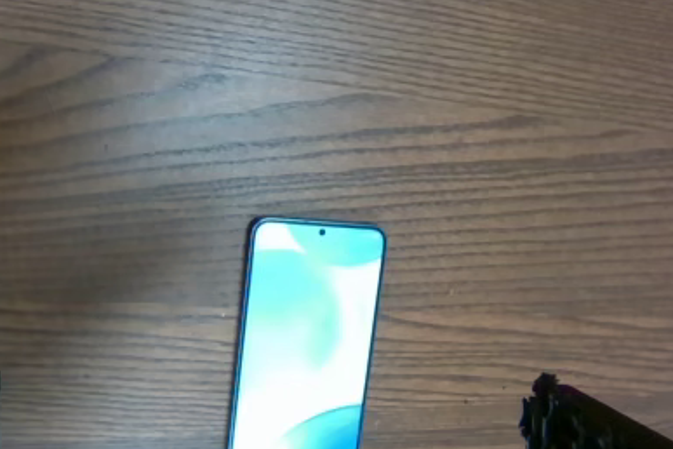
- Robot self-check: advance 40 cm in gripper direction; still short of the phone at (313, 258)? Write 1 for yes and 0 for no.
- 0
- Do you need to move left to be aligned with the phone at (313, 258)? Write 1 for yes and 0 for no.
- 0
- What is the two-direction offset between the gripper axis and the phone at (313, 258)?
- right: 2.5 cm, then down: 8.2 cm
